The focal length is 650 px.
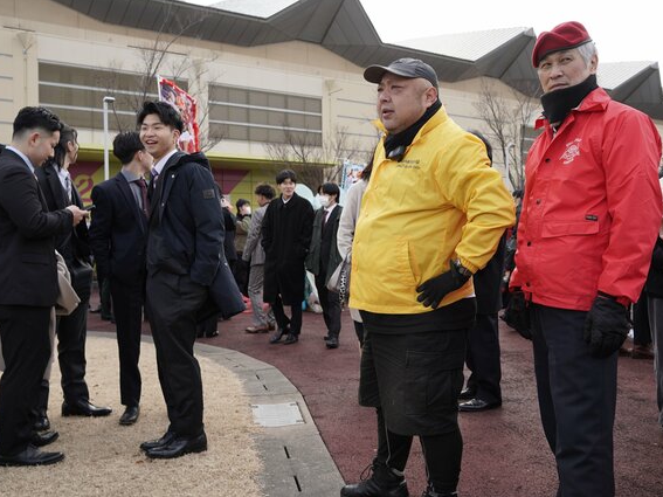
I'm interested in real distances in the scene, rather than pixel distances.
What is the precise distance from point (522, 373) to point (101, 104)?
80.3 ft

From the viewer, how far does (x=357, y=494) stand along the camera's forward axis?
3.29 meters

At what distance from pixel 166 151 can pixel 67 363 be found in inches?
76.3

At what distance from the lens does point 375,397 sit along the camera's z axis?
3.25 m

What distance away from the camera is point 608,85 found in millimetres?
43790

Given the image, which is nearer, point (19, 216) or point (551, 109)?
point (551, 109)

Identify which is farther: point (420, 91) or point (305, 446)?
point (305, 446)

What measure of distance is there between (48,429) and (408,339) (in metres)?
3.09

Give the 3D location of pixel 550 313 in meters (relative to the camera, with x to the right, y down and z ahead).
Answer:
(0.90, 0.27, 2.63)

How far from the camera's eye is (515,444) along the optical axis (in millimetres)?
4188

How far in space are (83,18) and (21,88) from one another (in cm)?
430

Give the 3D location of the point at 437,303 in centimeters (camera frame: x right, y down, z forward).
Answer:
(44, 23, 267)

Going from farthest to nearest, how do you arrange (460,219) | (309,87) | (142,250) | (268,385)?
(309,87) > (268,385) > (142,250) > (460,219)

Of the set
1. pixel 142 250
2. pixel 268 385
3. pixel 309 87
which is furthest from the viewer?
pixel 309 87

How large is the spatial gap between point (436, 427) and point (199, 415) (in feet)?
6.33

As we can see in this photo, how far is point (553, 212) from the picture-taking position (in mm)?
2610

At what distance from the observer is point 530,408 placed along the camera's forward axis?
5.08 meters

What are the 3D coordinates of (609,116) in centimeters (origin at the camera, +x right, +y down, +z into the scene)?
(110, -52, 252)

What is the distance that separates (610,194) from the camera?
2452 millimetres

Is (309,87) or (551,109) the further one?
(309,87)

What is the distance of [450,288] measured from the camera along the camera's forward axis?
263 cm

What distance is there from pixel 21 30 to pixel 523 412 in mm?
26215

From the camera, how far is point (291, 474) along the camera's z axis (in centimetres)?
373
